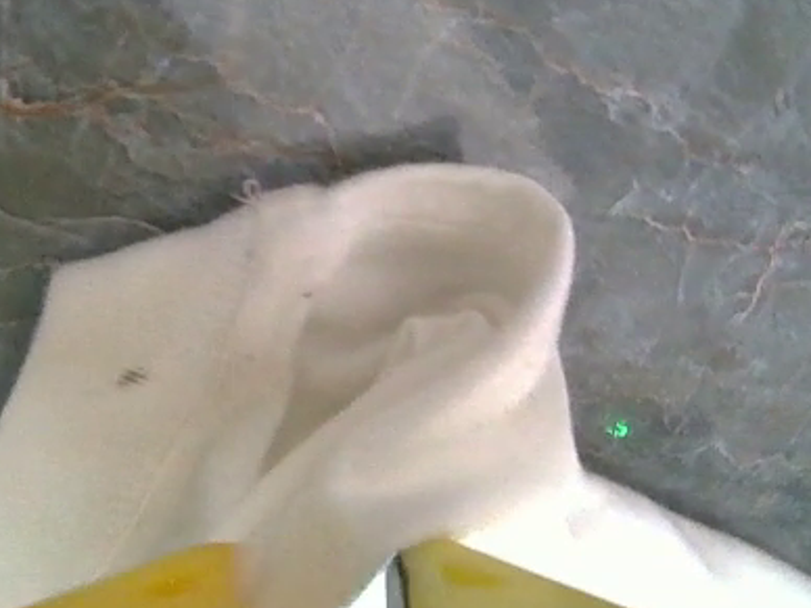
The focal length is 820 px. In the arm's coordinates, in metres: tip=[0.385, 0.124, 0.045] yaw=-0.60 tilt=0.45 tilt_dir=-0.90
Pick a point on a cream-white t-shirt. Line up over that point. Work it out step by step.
Cream-white t-shirt: at (379, 333)
Where the gripper would land: (239, 430)
Error right in the image ~ 0.023 m
Error up in the image ~ 0.009 m
Image right, in the arm's axes = (cos(yaw), sin(yaw)) = (cos(-0.60), sin(-0.60)) = (0.825, -0.565)
Image up, in the arm's axes = (-sin(yaw), cos(yaw)) = (0.565, 0.825)
Move = error right * image right + error up * image up = 0.023 * (0.825, -0.565) + 0.009 * (0.565, 0.825) = (0.024, -0.006) m
Goal = tip + move = (0.385, 0.124) + (0.024, -0.006) = (0.409, 0.118) m
Distance to move = sqrt(0.024**2 + (-0.006)**2) = 0.025 m
Lined up before moving (within 0.02 m)? 0.025 >= 0.02, so no
